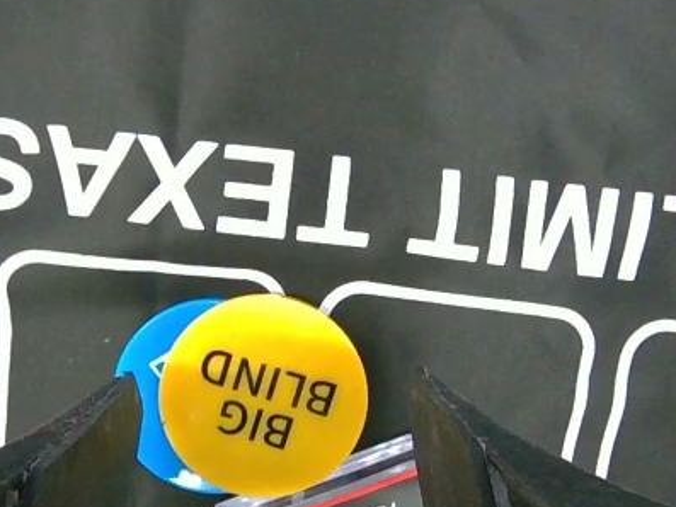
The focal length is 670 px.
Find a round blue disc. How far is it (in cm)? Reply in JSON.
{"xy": [143, 356], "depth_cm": 16.6}
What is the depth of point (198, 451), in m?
0.16
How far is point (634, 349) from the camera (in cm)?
17.1
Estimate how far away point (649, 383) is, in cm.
17.3
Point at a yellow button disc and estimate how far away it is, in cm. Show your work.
Position in the image: (264, 385)
Endpoints: (159, 395), (366, 395)
Apparent size = 366 - 159 = 207 px
Physical size: about 4.9 cm
Distance from the camera = focal length * physical size / apparent size = 670 * 4.9 / 207 = 15.9 cm
